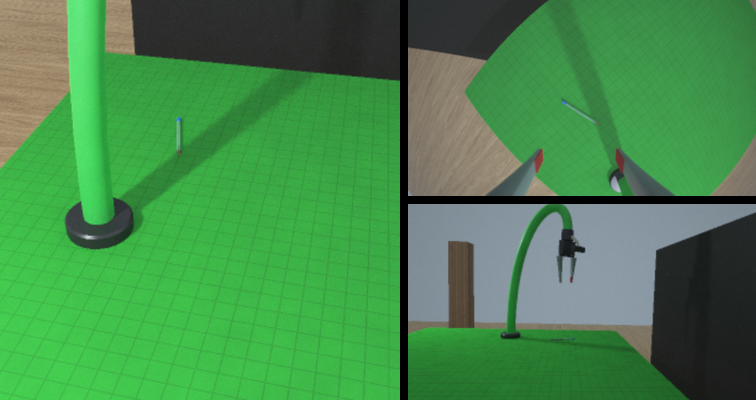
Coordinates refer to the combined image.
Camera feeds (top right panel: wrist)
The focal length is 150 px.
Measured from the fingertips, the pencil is 0.252 m away.
